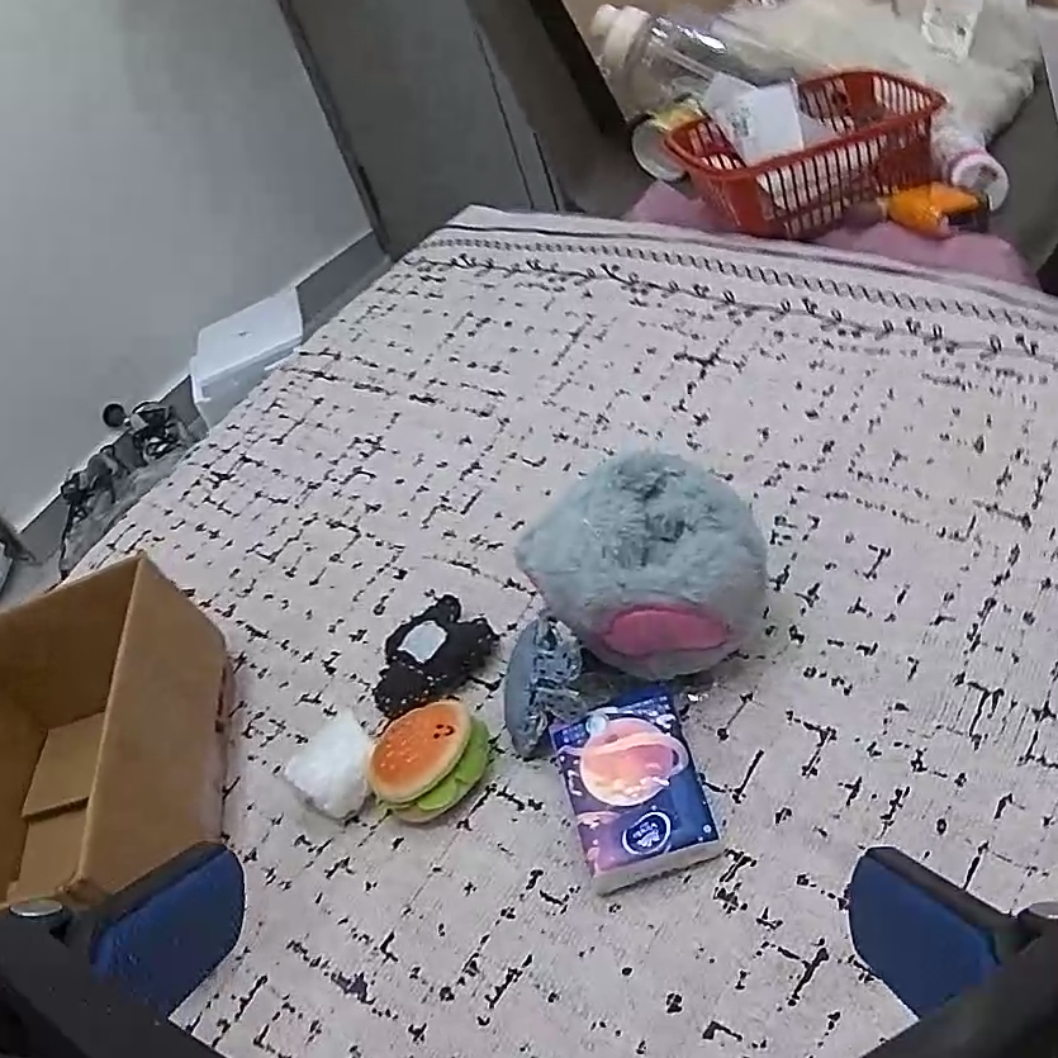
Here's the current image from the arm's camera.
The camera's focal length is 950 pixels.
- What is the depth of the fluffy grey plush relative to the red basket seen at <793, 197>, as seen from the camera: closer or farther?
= closer
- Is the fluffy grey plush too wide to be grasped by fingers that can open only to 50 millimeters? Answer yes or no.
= yes
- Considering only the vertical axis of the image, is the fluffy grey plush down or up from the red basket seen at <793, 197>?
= down
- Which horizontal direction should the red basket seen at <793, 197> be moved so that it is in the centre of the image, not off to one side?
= left
